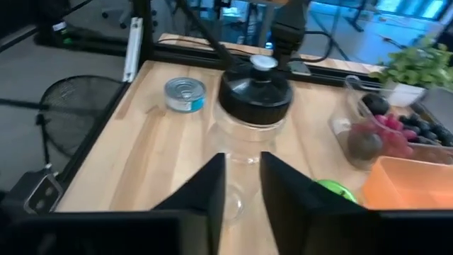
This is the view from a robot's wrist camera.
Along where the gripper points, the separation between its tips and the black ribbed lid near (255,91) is 9.0 cm.
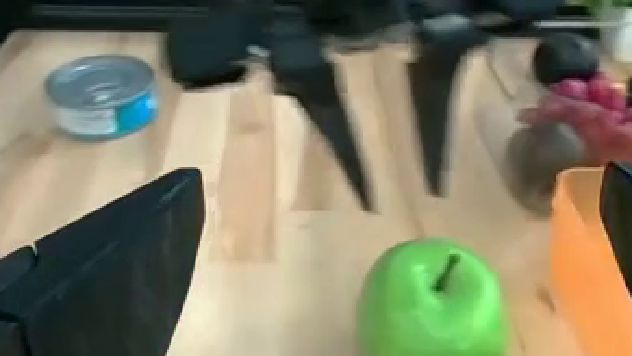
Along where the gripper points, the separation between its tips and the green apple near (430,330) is 13.0 cm.
